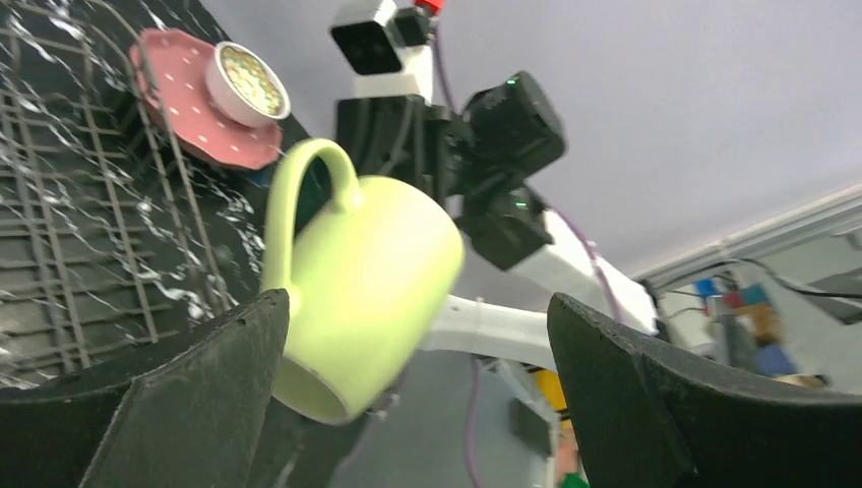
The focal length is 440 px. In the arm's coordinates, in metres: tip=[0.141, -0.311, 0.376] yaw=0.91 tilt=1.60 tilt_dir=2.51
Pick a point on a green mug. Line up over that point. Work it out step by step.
Green mug: at (366, 269)
Going straight down, the gripper lands at: (334, 342)
Offset right in the image ~ 0.002 m
Offset up in the image ~ 0.030 m
Image right, in the arm's axes = (cos(yaw), sin(yaw)) = (cos(0.91), sin(0.91)) = (0.614, 0.790)
Image up, in the arm's axes = (-sin(yaw), cos(yaw)) = (-0.790, 0.614)
Move = offset right * image right + offset up * image up = 0.002 * (0.614, 0.790) + 0.030 * (-0.790, 0.614) = (-0.022, 0.020) m
Target = tip + move = (0.141, -0.311) + (-0.022, 0.020) = (0.119, -0.291) m
Distance to move = sqrt((-0.022)**2 + 0.020**2) = 0.030 m
Lined up already (within 0.02 m)? 0.030 >= 0.02, so no
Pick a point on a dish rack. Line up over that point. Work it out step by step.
Dish rack: at (112, 282)
Going straight down, the gripper lands at: (334, 342)
Offset right in the image ~ -0.037 m
Offset up in the image ~ 0.165 m
Image right, in the arm's axes = (cos(yaw), sin(yaw)) = (cos(0.91), sin(0.91)) = (0.614, 0.790)
Image up, in the arm's axes = (-sin(yaw), cos(yaw)) = (-0.790, 0.614)
Move = offset right * image right + offset up * image up = -0.037 * (0.614, 0.790) + 0.165 * (-0.790, 0.614) = (-0.153, 0.072) m
Target = tip + move = (0.141, -0.311) + (-0.153, 0.072) = (-0.012, -0.239) m
Distance to move = sqrt((-0.153)**2 + 0.072**2) = 0.169 m
Lined up already (within 0.02 m)? 0.169 >= 0.02, so no
